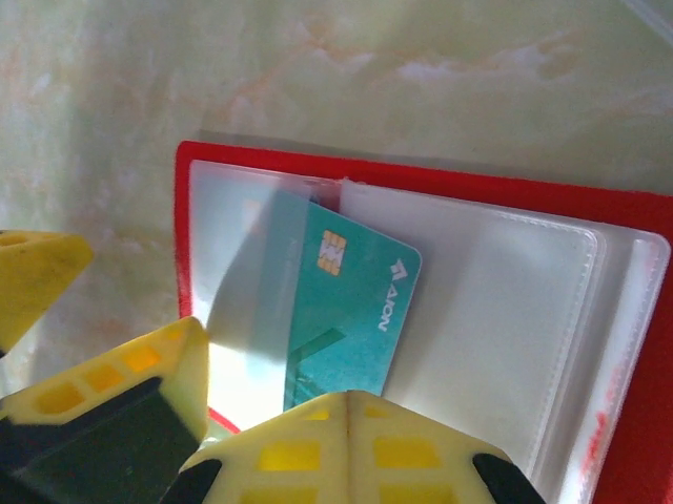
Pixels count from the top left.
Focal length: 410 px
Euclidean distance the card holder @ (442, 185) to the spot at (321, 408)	6.0 centimeters
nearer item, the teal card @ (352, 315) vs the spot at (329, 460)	the spot at (329, 460)
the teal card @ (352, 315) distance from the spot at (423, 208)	3.8 centimeters
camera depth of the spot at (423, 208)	10.5 centimeters
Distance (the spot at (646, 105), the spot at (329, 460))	8.8 centimeters
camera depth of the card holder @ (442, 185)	10.3 centimeters
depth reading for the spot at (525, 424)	9.3 centimeters
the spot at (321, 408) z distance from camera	8.2 centimeters
